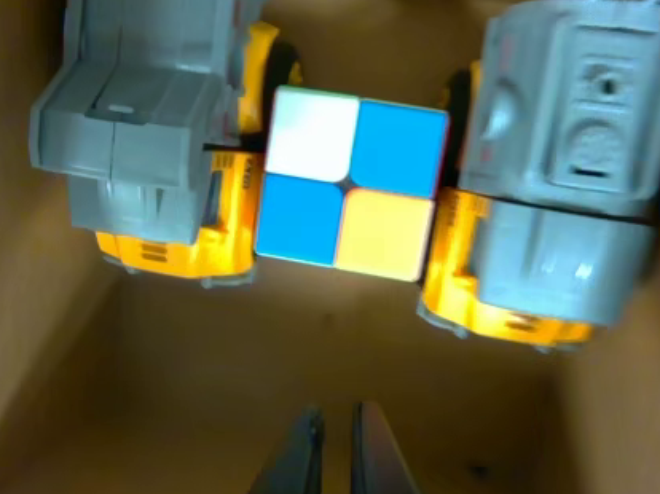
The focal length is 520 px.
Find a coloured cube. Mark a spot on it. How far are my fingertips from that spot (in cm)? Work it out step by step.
Where the fingertips would meet: pixel (321, 431), depth ~ 9.5 cm
Coloured cube: pixel (356, 148), depth ~ 15.0 cm
Ahead = object depth - fingertip depth = 15.0 - 9.5 = 5.5 cm
Right of the fingertips ~ 1.0 cm
Down from the fingertips ~ -6.2 cm
Total distance = sqrt(ahead**2 + right**2 + down**2) = sqrt(5.5**2 + 1.0**2 + (-6.2)**2) = 8.3 cm
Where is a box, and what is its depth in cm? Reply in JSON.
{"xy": [106, 389], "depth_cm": 22.1}
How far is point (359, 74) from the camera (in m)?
0.196
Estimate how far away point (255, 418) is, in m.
0.220
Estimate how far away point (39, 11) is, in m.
0.139
